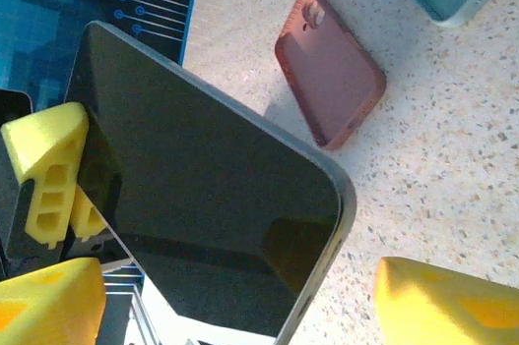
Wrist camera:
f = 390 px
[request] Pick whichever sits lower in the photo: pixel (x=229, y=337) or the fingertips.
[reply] pixel (x=229, y=337)
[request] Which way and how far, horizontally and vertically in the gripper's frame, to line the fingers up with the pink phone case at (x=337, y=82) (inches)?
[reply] 3.2 right, then 1.0 down
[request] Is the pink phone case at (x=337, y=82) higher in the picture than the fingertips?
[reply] yes
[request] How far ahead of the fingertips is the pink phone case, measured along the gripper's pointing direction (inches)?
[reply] 8.8
